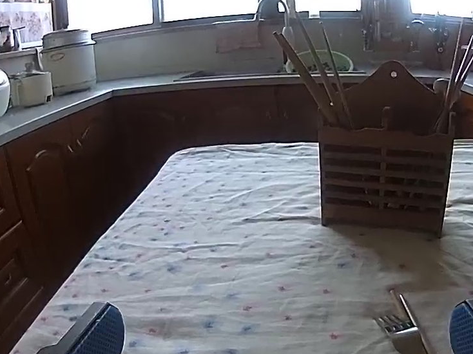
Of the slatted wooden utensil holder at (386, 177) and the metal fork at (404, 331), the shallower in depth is the metal fork.
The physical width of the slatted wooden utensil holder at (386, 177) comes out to 0.144 meters.
